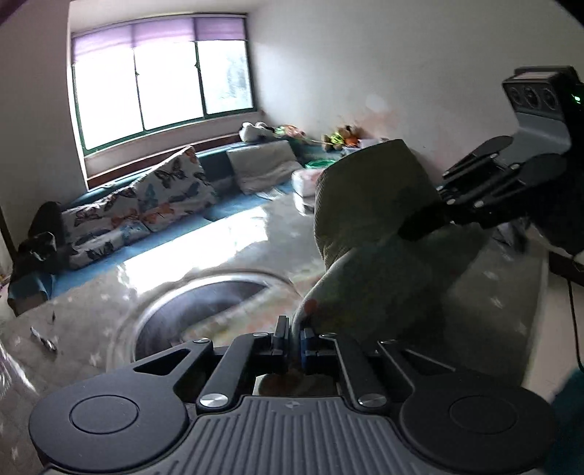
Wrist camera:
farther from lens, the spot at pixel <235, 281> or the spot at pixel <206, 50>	the spot at pixel <206, 50>
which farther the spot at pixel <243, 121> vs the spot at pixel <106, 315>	the spot at pixel <243, 121>
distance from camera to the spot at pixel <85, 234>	4.6 ft
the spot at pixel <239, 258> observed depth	1.6 ft
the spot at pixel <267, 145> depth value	7.2 ft
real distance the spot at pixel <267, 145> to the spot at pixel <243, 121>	3.0 ft
